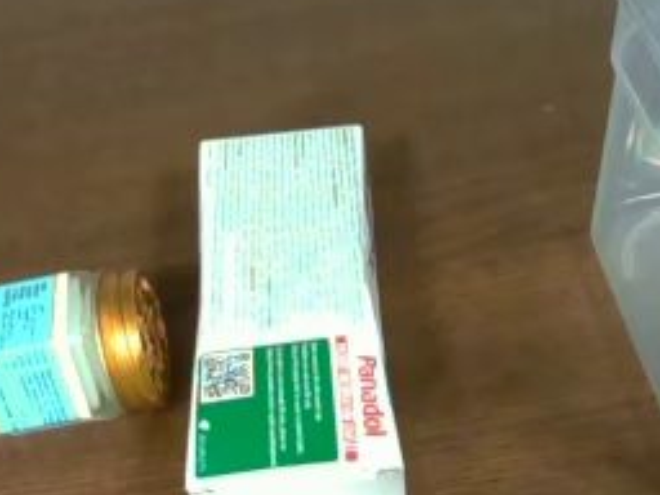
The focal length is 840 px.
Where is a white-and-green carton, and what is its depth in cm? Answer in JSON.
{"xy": [295, 447], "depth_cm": 19.8}
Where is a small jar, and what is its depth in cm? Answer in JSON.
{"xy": [55, 336], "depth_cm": 21.2}
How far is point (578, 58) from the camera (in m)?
0.312
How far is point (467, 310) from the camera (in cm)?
25.0
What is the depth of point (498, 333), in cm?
24.4
